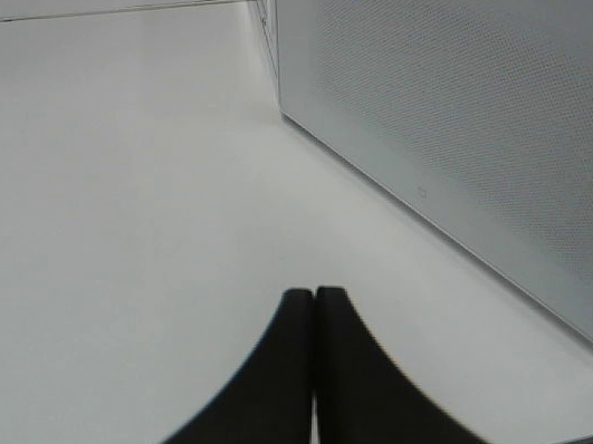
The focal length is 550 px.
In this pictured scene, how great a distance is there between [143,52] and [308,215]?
11.38 inches

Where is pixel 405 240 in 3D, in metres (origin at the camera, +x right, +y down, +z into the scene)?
(0.087, 0.015, 0.437)

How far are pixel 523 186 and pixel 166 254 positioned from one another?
0.263m

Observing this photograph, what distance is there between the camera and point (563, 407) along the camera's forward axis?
14.03 inches

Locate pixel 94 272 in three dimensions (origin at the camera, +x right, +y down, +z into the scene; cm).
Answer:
(-15.1, 3.7, 42.3)

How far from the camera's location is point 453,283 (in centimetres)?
41.2

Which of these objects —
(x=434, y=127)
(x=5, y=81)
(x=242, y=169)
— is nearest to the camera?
(x=434, y=127)

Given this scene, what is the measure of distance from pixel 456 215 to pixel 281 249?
0.446ft

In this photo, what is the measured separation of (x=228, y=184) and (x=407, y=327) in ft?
0.632

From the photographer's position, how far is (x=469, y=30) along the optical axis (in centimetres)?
31.1

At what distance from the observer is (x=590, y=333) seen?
373mm

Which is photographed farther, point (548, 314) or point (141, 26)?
point (141, 26)

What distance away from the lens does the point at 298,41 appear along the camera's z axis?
0.444 meters

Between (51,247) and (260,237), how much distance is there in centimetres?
16.1

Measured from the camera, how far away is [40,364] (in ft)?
1.246

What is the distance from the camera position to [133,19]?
0.637 meters

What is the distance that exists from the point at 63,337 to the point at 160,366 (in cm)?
7.3

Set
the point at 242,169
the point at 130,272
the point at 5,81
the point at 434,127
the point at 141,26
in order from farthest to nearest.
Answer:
the point at 141,26 > the point at 5,81 > the point at 242,169 > the point at 130,272 > the point at 434,127

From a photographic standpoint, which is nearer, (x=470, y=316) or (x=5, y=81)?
(x=470, y=316)

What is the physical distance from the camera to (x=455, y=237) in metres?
0.431

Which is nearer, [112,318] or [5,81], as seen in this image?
[112,318]

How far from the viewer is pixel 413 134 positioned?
397 mm

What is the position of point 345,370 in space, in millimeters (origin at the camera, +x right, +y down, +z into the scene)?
(7, 22, 85)
